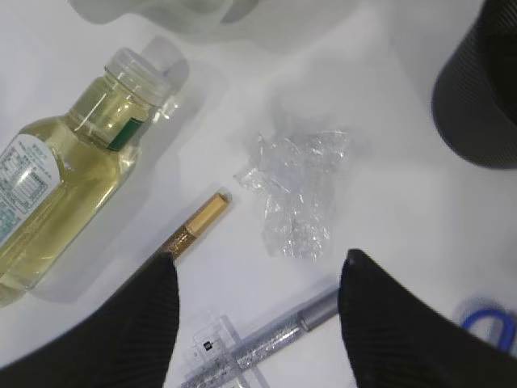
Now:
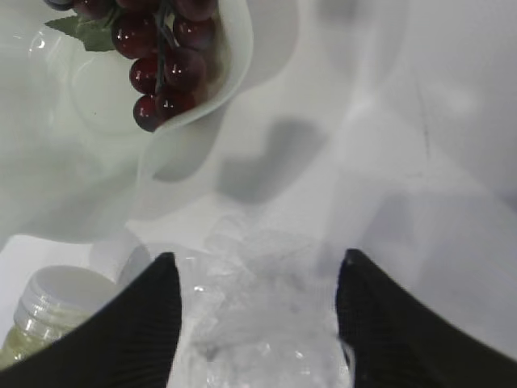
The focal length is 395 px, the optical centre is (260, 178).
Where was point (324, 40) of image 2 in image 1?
out of view
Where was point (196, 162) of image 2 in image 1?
[245, 15]
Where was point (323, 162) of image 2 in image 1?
[331, 44]
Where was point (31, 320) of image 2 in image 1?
[122, 73]
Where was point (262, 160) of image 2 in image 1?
[293, 29]
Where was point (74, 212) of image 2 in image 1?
[165, 14]
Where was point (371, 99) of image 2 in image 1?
[374, 15]
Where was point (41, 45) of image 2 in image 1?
out of view
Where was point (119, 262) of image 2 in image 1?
[165, 66]
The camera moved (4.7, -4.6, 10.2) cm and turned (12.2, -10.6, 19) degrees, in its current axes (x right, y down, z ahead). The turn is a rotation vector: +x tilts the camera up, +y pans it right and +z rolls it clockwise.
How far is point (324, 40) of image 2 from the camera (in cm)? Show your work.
In image 1: out of view, so can't triangulate
Estimated depth ≈ 17.7 cm
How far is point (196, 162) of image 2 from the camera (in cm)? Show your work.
In image 1: (245, 15)
Lens distortion: small
With the camera's turn undone = (245, 15) rotated by (-12.2, 10.6, -19) degrees = (280, 107)
Parallax in x = 280 - 196 = 84 px
Pixels from centre = 280 - 260 = 20 px
Depth = (focal length · move right - pixels from centre · move ahead) / parallax = (395 · 4.7 - 20 · 10.2) / 84 = (1856.5 - 204) / 84 = 1652.5 / 84 = 19.7 cm
